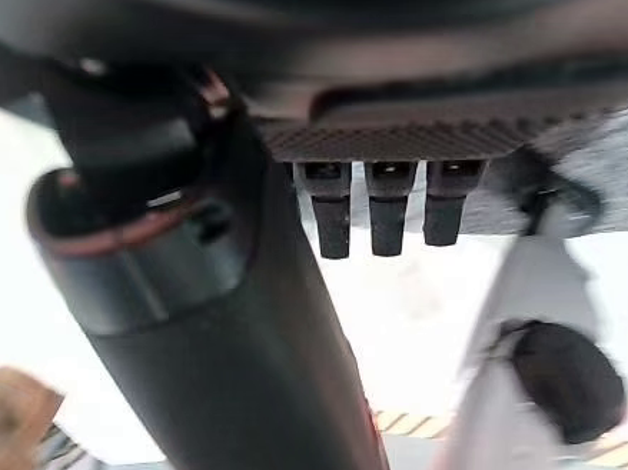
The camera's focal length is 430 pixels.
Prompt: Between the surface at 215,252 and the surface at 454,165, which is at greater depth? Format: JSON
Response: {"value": "surface at 454,165"}

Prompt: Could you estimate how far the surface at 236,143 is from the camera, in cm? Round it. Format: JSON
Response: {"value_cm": 6}

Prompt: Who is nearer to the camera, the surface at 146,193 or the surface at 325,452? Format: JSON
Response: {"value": "surface at 146,193"}

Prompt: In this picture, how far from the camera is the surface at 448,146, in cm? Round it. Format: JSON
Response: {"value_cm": 8}

